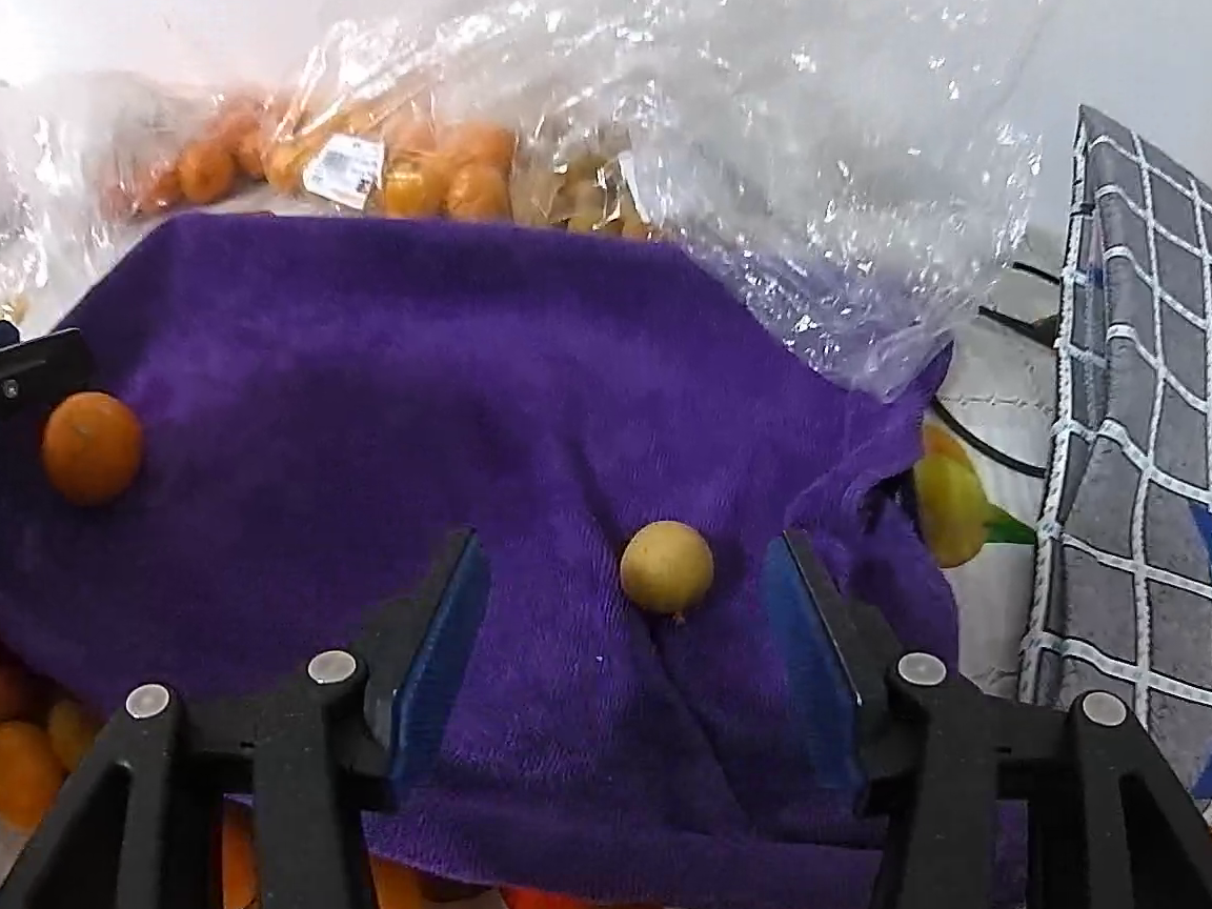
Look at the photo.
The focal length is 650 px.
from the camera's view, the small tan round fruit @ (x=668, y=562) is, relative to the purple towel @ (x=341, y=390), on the right.
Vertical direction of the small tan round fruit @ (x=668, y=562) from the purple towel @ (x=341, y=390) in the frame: down
